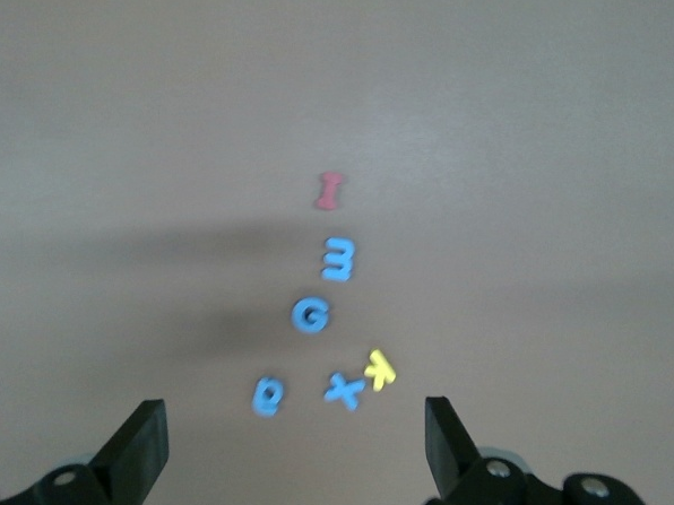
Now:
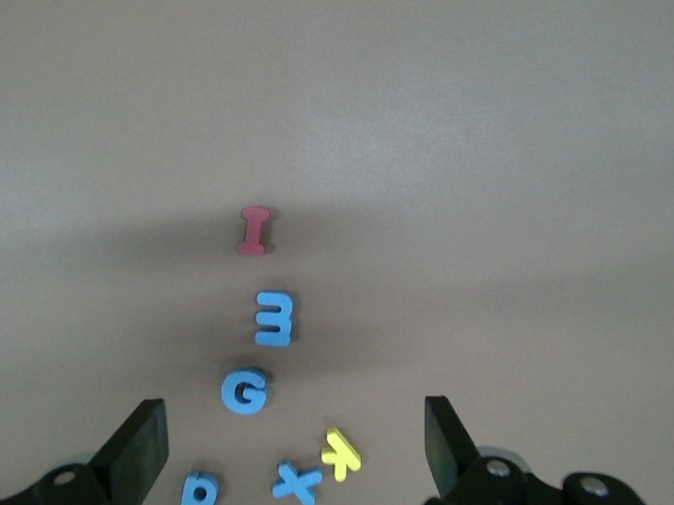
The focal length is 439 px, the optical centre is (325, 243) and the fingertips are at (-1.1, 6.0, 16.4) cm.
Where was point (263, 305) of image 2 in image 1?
[331, 248]
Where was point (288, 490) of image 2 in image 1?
[337, 395]
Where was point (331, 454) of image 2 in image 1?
[372, 369]
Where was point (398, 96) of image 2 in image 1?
[445, 97]
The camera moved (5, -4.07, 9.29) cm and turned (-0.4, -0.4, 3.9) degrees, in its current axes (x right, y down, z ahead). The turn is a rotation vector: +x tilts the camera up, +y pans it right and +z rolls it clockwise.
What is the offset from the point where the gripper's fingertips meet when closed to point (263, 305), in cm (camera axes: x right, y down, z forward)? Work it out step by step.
Match in image 1: (331, 248)
Lens distortion: small
Without the rotation = (331, 248) rotated by (0.4, 0.4, -3.9) degrees = (334, 244)
Shift in x = 334 - 263 = 71 px
Pixels from centre = 334 - 325 = 9 px
Depth = (focal length · move right - pixels from centre · move ahead) / shift = (439 · 5 - 9 · 9.29) / 71 = (2195 - 83.61) / 71 = 2111.39 / 71 = 29.7 cm
Right of the camera = (x - centre x) · depth / focal length = (263 - 325) · 29.7 / 439 = -4.2 cm
Down from the camera = (y - centre y) · depth / focal length = (305 - 243) · 29.7 / 439 = 4.2 cm
From the fingertips = (right, down, depth) - fingertips = (-4.2, 4.2, 29.7) - (-1.1, 6.0, 16.4) = (-3.1, -1.8, 13.3) cm
Between the fingers? no
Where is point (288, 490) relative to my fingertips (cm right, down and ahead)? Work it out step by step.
Match in image 1: (337, 395)
Lens distortion: small
Without the rotation = (337, 395) rotated by (0.4, 0.4, -3.9) degrees = (350, 390)
Shift in y = 390 - 490 = -100 px
Pixels from centre = 390 - 243 = 147 px
Depth = (focal length · move down - pixels from centre · move ahead) / shift = (439 · (-4.07) - 147 · 9.29) / (-100) = (-1786.73 - 1365.63) / (-100) = -3152.36 / (-100) = 31.5 cm
Right of the camera ≈ -2.7 cm
Down from the camera ≈ 17.9 cm
From the fingertips = (right, down, depth) - fingertips = (-2.7, 17.9, 31.5) - (-1.1, 6.0, 16.4) = (-1.6, 11.9, 15.1) cm
Between the fingers? no
